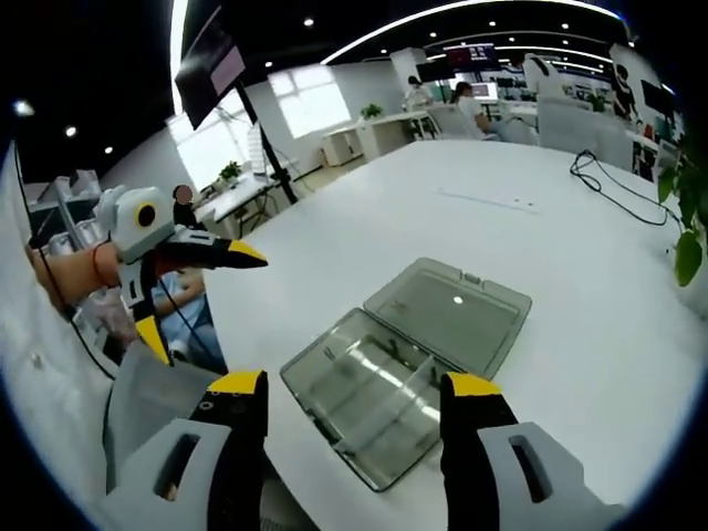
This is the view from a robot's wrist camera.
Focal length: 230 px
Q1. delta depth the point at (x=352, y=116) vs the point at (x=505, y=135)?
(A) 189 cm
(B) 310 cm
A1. B

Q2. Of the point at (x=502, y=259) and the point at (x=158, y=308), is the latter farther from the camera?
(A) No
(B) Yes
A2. B

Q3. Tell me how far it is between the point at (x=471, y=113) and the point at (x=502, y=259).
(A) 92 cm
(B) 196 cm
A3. B

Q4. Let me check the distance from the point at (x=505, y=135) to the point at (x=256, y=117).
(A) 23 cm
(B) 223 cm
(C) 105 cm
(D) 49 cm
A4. B

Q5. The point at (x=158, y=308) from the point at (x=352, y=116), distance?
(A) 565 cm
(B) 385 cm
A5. A

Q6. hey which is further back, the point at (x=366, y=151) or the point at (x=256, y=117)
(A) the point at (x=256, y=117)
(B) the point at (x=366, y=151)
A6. B

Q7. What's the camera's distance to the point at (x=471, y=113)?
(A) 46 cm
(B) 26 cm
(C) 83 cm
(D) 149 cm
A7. D

